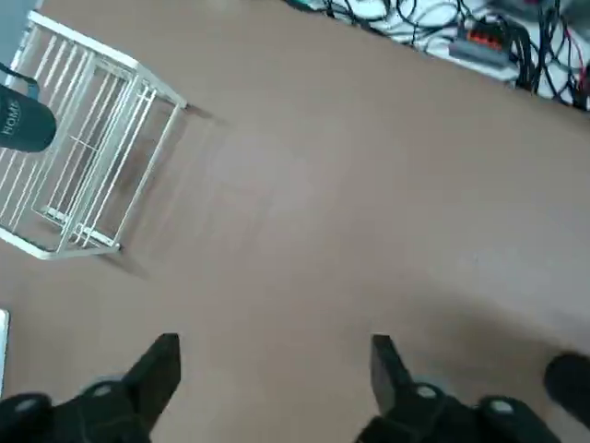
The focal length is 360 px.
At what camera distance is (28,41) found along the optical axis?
2.183ft

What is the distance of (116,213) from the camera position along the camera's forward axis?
2.238ft

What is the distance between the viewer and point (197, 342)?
666 mm

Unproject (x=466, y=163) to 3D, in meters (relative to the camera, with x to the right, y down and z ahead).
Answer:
(0.294, -0.109, 0.617)

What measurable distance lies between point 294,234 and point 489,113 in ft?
1.308

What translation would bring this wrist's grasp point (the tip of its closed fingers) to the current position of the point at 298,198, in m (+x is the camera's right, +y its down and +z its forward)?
(0.011, -0.101, 0.492)

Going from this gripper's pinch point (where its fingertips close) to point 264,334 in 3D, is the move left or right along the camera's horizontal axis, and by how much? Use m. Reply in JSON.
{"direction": "left", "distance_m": 0.051}

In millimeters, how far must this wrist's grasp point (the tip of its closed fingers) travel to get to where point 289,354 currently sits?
524

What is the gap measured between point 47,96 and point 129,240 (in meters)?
0.324

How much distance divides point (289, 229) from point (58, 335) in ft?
1.644

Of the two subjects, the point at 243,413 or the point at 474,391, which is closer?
the point at 474,391

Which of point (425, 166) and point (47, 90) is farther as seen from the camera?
point (47, 90)

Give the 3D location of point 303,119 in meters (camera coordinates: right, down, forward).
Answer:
(0.013, -0.194, 0.648)

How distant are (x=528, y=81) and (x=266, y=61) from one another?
0.459 metres

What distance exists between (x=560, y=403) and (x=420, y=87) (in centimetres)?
57.3

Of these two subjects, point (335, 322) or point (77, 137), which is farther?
point (77, 137)

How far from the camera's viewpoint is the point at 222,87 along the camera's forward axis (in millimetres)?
664

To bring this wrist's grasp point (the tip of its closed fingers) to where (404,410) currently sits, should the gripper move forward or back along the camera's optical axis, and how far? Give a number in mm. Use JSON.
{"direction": "back", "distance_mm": 66}

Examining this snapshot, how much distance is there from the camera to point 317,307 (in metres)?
0.643

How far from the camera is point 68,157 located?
0.689 metres

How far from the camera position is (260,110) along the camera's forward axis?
2.152 feet

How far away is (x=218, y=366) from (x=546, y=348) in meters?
0.573

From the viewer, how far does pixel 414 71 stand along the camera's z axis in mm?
627

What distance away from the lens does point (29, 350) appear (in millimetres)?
701

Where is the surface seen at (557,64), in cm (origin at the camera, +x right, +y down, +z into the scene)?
(44.4, -27.7, 60.5)
